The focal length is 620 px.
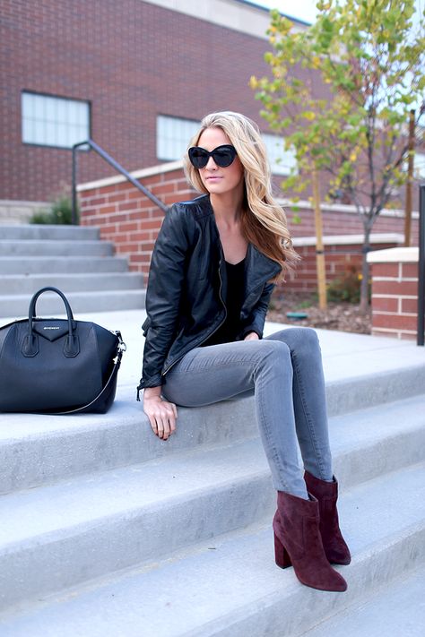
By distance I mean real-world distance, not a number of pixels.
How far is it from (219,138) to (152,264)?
1.65 feet

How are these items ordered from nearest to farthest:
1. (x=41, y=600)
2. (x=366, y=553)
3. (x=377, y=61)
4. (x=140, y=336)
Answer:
(x=41, y=600)
(x=366, y=553)
(x=140, y=336)
(x=377, y=61)

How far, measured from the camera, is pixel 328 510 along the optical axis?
6.26 ft

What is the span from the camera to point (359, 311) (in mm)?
5742

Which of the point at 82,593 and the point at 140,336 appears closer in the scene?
the point at 82,593

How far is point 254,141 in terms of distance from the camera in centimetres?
222

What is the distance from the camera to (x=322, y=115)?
5848 millimetres

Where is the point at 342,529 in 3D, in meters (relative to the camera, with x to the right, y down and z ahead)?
(0.45, 0.73, 2.13)

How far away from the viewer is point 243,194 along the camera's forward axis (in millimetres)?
2377

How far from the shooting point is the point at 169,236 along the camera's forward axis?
2.18 m

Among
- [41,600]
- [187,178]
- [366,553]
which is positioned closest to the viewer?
[41,600]

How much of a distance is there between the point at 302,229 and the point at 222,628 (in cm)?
675

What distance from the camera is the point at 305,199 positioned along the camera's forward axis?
12.0 meters

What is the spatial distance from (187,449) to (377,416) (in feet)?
3.60

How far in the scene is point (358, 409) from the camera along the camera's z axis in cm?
303

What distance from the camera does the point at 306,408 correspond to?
1954 millimetres

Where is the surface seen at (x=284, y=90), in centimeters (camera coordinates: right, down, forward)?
(70, -222, 601)

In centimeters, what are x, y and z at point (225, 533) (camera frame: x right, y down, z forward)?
(4, 72, 208)

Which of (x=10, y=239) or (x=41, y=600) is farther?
(x=10, y=239)

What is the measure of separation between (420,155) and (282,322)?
285 centimetres

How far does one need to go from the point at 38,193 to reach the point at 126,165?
2.15 metres

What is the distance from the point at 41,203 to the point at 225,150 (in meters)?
9.81

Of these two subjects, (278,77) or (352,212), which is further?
(352,212)
